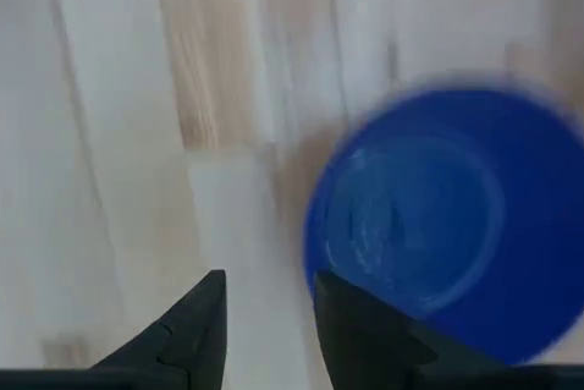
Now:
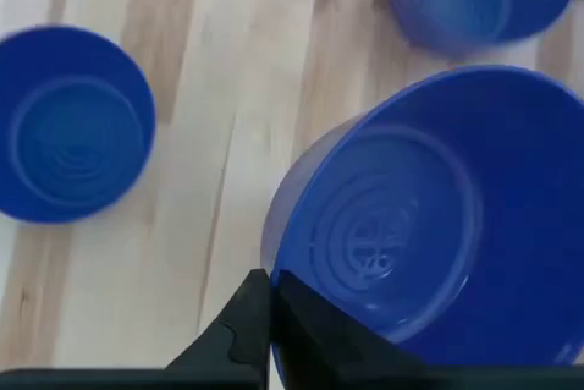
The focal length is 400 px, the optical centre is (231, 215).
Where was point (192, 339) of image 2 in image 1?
[79, 167]
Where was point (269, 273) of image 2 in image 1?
on the gripper
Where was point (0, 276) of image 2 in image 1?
out of view
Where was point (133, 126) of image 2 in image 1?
out of view
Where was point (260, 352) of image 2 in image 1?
on the gripper
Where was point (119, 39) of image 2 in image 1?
out of view
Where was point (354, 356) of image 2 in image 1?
on the gripper
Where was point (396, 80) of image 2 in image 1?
out of view
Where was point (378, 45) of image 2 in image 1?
out of view
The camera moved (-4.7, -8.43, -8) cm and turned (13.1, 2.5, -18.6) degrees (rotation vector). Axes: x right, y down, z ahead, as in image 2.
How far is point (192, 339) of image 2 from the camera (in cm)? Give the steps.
In image 1: (79, 167)
Lens distortion: small
Without the rotation = (79, 167) rotated by (-13.1, -2.5, 18.6) degrees = (70, 208)
Disparity in y = 208 - 339 = -131 px
Pixels from centre = 208 - 215 = -7 px
Depth = (focal length * move down - pixels from centre * move ahead) / disparity = (400 * (-8.43) - (-7) * (-8)) / (-131) = (-3372 - 56) / (-131) = -3428 / (-131) = 26.2 cm
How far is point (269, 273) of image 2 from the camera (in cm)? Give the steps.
In image 1: it moves with the camera, so can't triangulate
Depth by eye: about 10.2 cm
